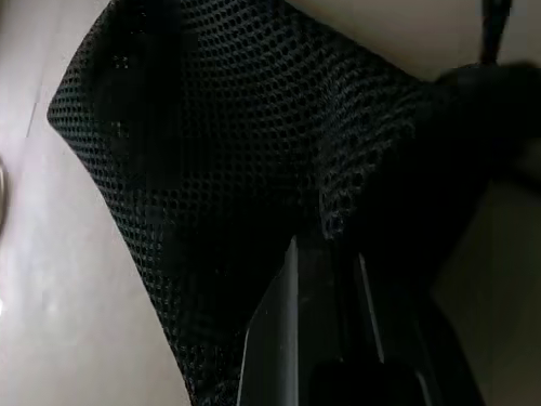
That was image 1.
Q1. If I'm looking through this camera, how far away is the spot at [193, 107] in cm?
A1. 15.2

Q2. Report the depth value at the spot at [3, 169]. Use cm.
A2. 32.8

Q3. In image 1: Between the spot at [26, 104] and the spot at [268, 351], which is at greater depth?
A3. spot at [26, 104]

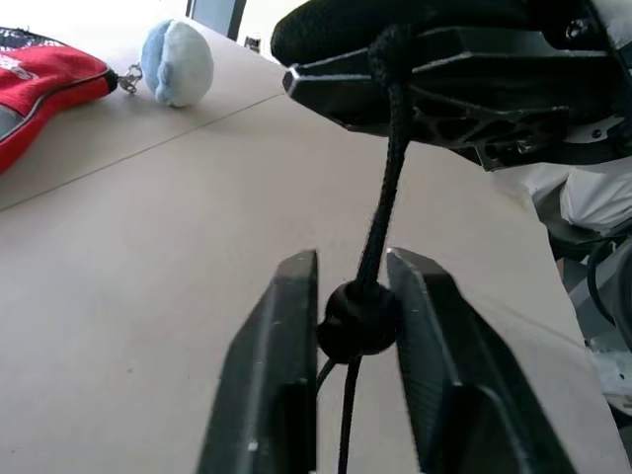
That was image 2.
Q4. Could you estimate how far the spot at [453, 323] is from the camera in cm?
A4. 6.7

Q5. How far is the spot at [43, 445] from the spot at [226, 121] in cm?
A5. 31.8

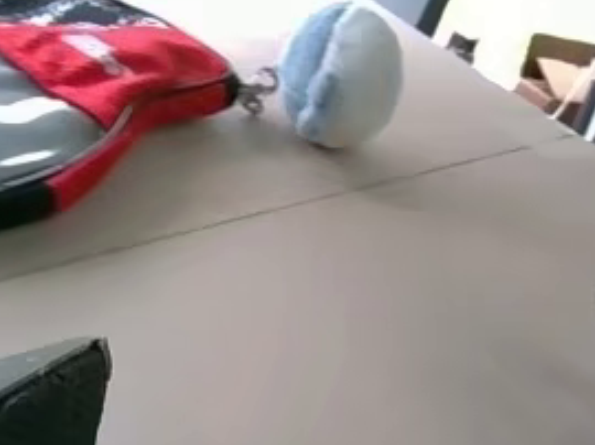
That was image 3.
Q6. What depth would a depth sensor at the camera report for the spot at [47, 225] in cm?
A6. 32.2

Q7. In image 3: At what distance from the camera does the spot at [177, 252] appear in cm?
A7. 33.8

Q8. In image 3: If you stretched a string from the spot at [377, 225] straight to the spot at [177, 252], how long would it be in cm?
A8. 12.2

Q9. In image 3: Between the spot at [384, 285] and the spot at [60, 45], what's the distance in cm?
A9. 17.8

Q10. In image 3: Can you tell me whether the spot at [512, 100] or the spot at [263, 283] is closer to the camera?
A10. spot at [263, 283]

